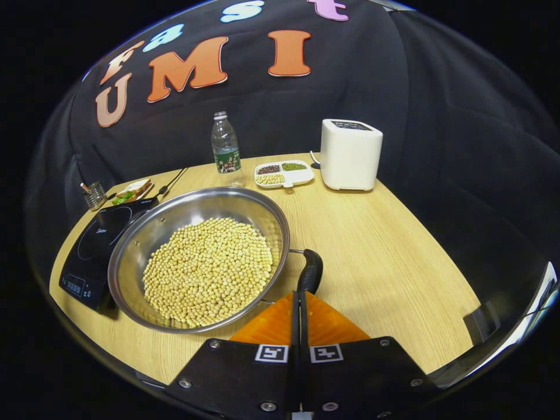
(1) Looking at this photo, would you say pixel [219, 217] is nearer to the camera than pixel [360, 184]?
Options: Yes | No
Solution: Yes
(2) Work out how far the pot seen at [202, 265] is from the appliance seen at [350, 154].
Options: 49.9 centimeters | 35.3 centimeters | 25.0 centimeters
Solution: 35.3 centimeters
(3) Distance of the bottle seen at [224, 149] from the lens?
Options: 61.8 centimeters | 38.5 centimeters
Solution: 38.5 centimeters
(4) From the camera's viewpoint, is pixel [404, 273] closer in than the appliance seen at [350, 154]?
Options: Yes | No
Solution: Yes
